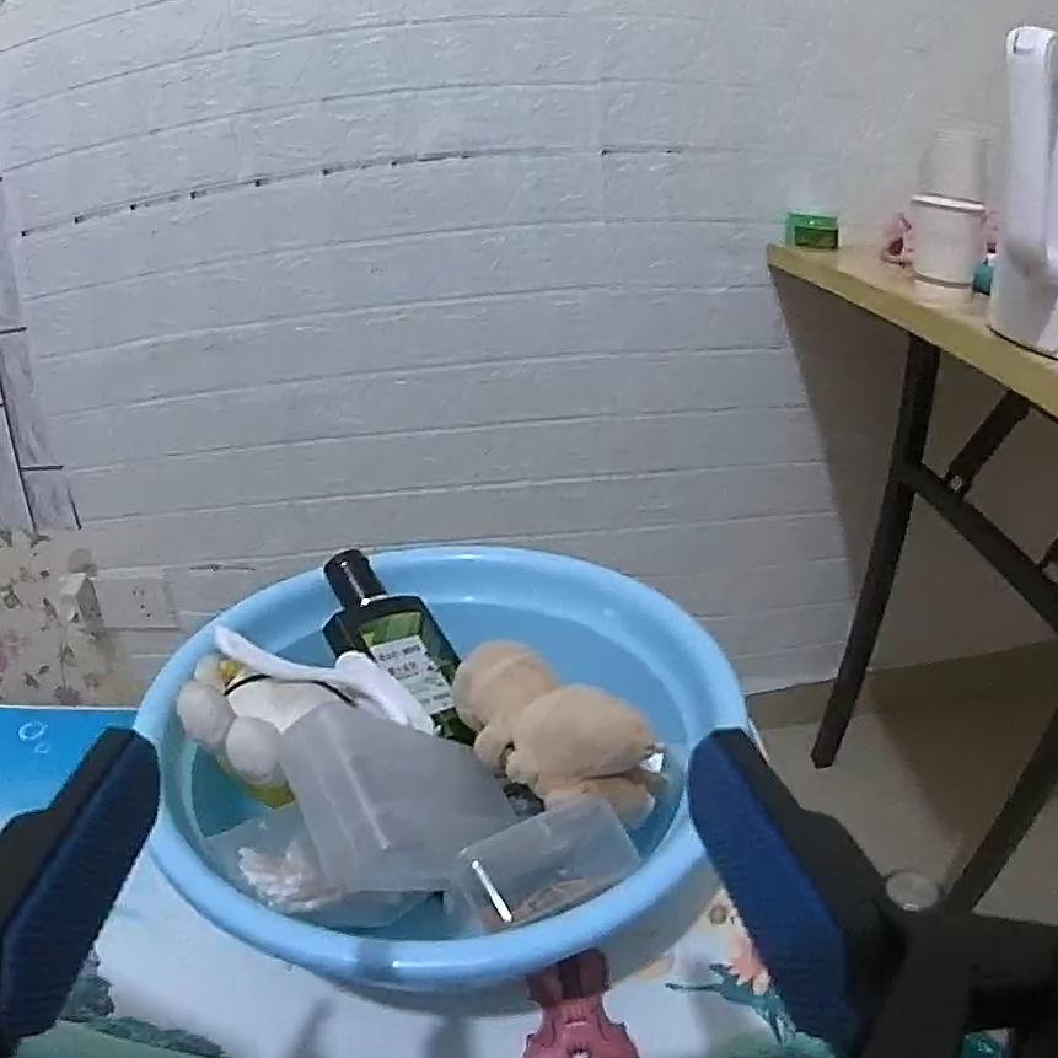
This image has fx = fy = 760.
Planning a pinch grasp on the tan plush toy: how wide is it? Use inches.
~1.7 inches
Tell me the distance between the dark green bottle located at (395, 632) and the tan plush toy located at (565, 742). Use inches.
~4.8 inches
Of the dark green bottle and the tan plush toy, which one is farther from the camera?
the dark green bottle
How far away from the viewer does the white kettle sit? Use inches.
~12.4 inches
